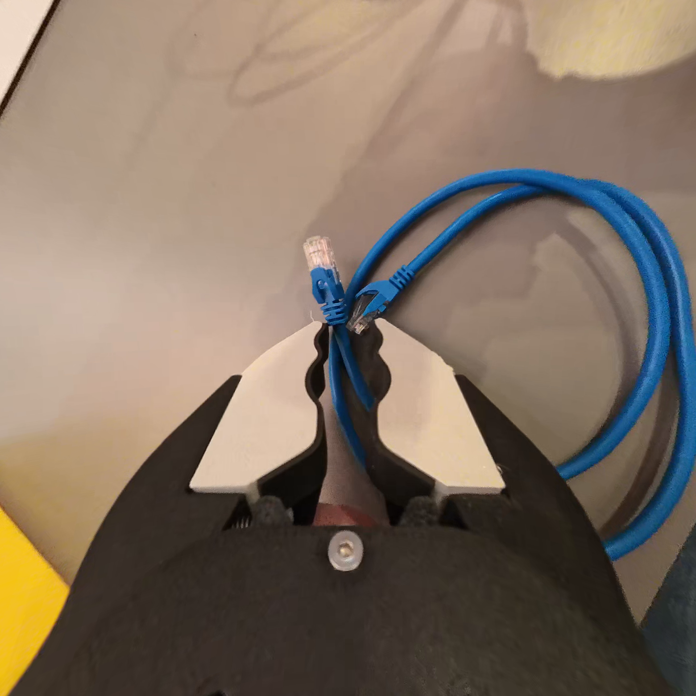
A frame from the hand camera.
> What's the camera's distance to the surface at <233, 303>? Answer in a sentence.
The camera is 6 inches from the surface at <233, 303>.
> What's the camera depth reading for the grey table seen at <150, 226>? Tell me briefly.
Around 7 inches.
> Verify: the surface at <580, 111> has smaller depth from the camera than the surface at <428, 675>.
No
